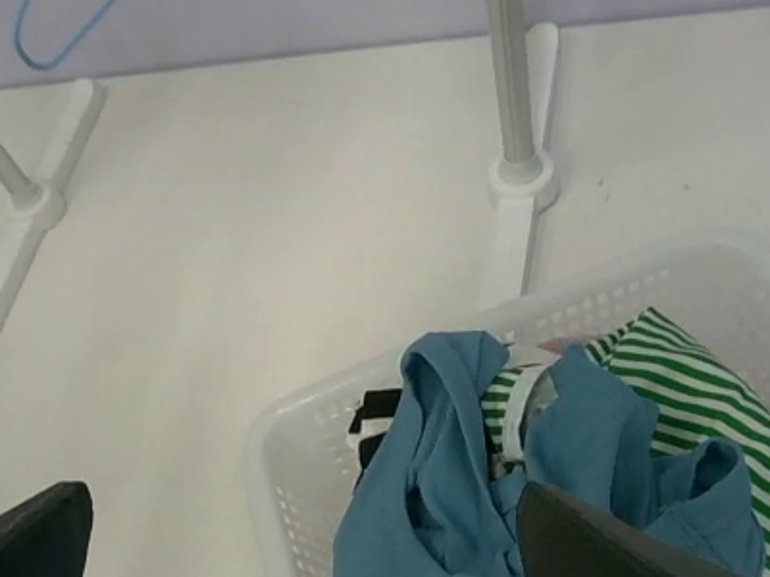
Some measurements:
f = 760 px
Query: Is the green-and-white striped cloth located at column 744, row 426 leftward or rightward of the gripper?
Result: The green-and-white striped cloth located at column 744, row 426? right.
Query: find the forward offset of the green-and-white striped cloth located at column 744, row 426 from the fingertips along the tool axis
Result: Looks like 6 inches.
